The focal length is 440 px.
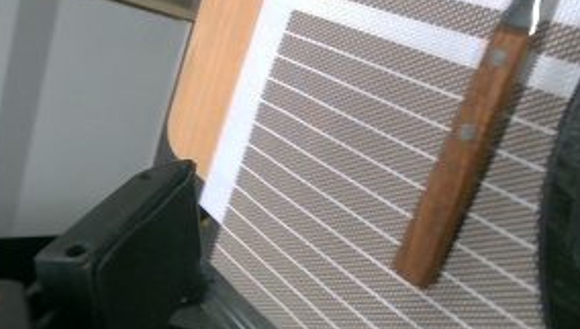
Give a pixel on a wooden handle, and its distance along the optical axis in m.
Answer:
(458, 164), 0.151 m

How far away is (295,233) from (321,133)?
5.2 centimetres

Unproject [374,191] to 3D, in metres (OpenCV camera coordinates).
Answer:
(0.037, 0.012, 0.191)

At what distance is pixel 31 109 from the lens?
44.15 inches

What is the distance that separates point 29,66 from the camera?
108.7cm

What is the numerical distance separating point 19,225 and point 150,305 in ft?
4.327

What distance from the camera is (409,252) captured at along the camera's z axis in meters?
0.166

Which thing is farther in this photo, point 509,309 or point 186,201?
point 509,309

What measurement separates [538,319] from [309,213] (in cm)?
11.1

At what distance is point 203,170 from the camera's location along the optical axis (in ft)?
1.015

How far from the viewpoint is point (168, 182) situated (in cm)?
8.9

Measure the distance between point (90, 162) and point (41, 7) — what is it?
1.303 ft

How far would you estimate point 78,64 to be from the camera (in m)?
1.143

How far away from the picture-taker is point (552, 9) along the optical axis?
14.0 cm

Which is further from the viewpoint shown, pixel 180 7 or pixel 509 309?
pixel 180 7

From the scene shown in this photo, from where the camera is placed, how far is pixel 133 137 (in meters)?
1.289

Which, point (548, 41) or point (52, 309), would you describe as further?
point (548, 41)

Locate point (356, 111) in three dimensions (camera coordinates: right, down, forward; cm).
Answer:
(3.1, -2.4, 19.9)
